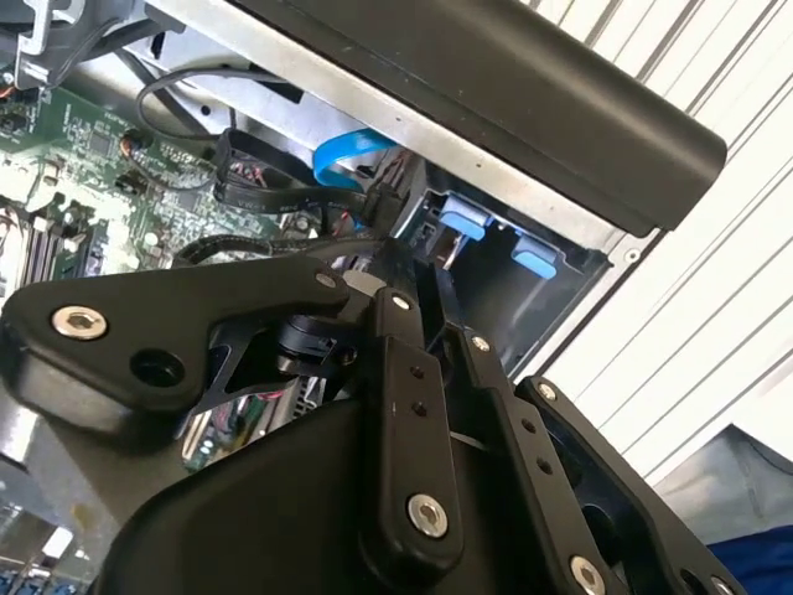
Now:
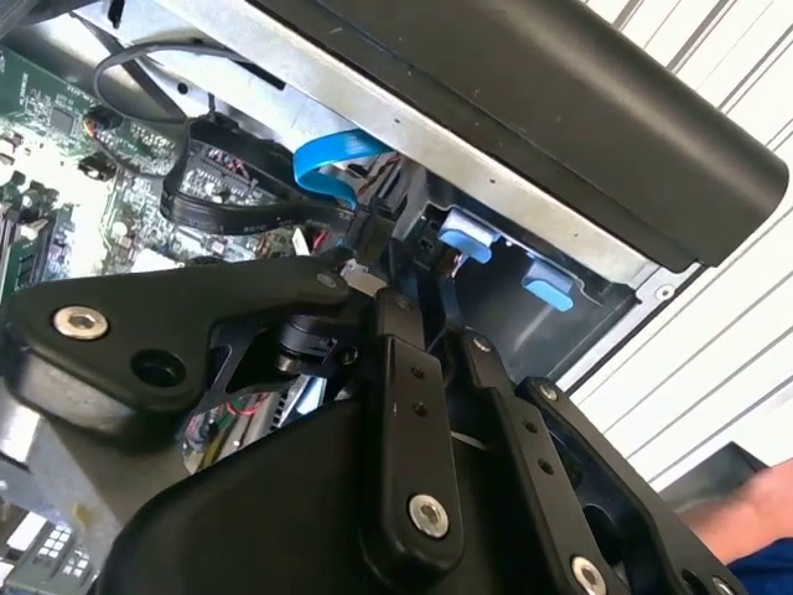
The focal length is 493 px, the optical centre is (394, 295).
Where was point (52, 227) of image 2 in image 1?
[90, 241]
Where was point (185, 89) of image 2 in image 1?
[207, 111]
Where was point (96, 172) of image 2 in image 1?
[130, 188]
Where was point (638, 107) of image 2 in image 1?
[595, 98]
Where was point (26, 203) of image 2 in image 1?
[68, 220]
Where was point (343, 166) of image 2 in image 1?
[353, 168]
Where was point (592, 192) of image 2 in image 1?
[563, 171]
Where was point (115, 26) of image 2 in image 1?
[157, 57]
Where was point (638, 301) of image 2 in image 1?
[611, 265]
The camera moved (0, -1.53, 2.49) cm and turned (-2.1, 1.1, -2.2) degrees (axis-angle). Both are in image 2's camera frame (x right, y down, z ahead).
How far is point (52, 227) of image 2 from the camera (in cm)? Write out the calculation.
In image 1: (90, 241)
Lens distortion: small
Without the rotation = (90, 241) rotated by (2.1, -1.1, 2.2) degrees = (78, 210)
Disparity in x = 78 - 52 = 26 px
Pixels from centre = 78 - 394 = -316 px
Depth = (focal length × move right - pixels from centre × move ahead) / disparity = (493 × 0 - (-316) × 2.49) / 26 = (0 - (-786.84)) / 26 = 786.84 / 26 = 30.3 cm
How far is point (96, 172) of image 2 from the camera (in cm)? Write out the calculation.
In image 1: (130, 188)
Lens distortion: small
Without the rotation = (130, 188) rotated by (2.1, -1.1, 2.2) degrees = (120, 157)
Disparity in x = 120 - 96 = 24 px
Pixels from centre = 120 - 394 = -274 px
Depth = (focal length × move right - pixels from centre × move ahead) / disparity = (493 × 0 - (-274) × 2.49) / 24 = (0 - (-682.26)) / 24 = 682.26 / 24 = 28.4 cm
